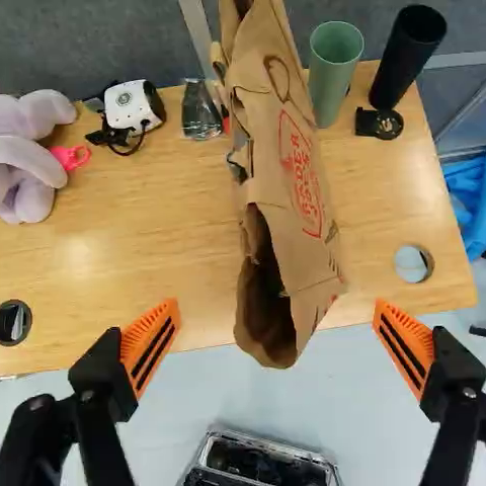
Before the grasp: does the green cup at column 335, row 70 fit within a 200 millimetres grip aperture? Yes
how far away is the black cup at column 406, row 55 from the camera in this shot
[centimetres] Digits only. 41.8
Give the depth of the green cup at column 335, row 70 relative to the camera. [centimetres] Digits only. 39.6
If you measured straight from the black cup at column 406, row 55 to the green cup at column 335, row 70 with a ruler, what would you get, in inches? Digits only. 5.5
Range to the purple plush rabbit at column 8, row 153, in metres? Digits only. 0.396
